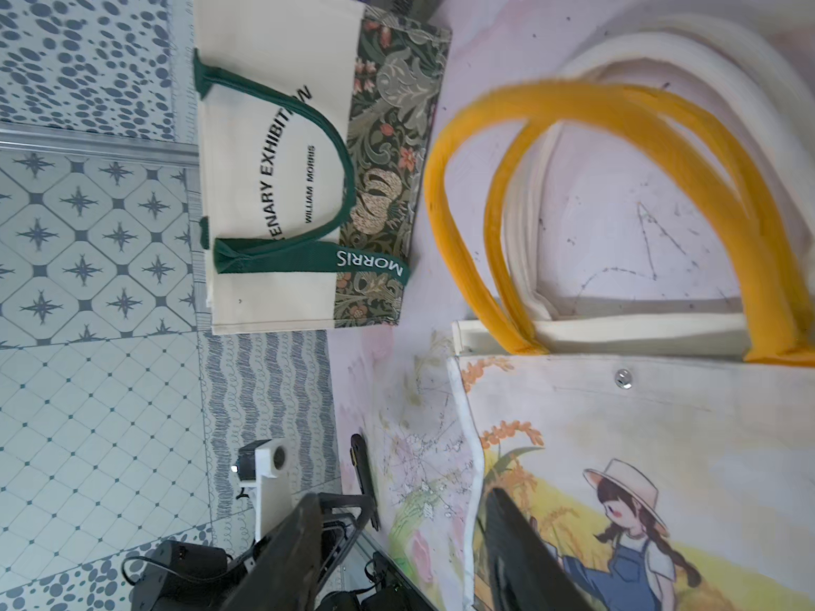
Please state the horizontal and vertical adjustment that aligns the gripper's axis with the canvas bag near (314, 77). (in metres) Left: 0.090 metres; up: 0.124 metres
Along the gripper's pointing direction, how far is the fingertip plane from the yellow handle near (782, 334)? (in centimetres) Approximately 8.2 centimetres
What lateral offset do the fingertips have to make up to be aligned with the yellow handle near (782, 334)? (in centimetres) Right: 17.8 centimetres
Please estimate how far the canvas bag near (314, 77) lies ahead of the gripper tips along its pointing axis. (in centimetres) Approximately 35.9 centimetres
